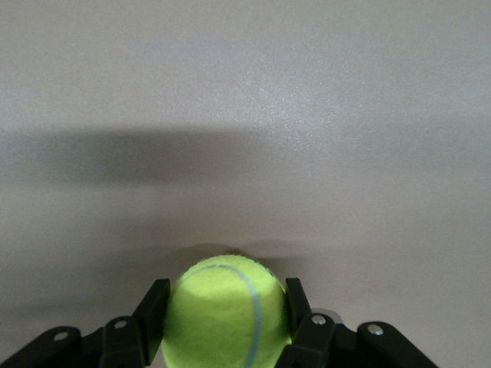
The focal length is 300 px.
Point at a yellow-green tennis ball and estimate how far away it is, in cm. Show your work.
Location: (225, 318)
Edge pixels: (167, 311), (285, 311)
Size in the image = 285 - 167 = 118 px
Actual size ≈ 5.4 cm
Depth = focal length × actual size / size in the image = 300 × 5.4 / 118 = 13.7 cm
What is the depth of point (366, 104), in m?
0.165
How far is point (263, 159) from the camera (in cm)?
16.5
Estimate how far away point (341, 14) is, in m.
0.156
